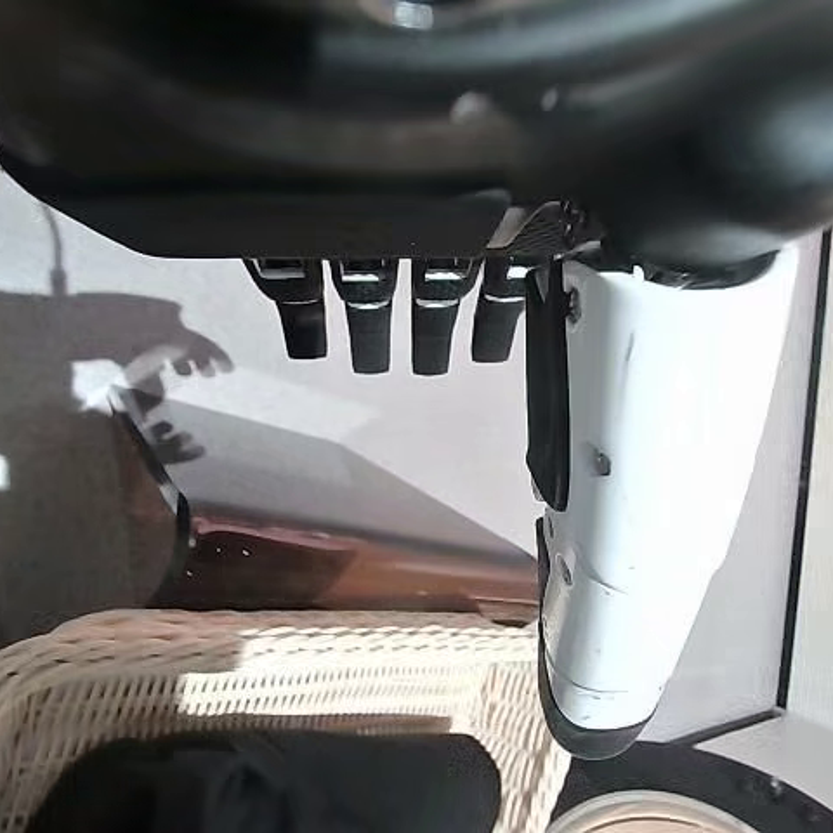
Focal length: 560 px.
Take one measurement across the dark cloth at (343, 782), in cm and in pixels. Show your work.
Physical size: about 22.9 cm
Endpoints: (58, 782), (498, 782)
Size in the image = 498 - 58 = 440 px
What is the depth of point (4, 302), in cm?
49.0
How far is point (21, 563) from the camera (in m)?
0.503
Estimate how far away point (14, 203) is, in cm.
49.1
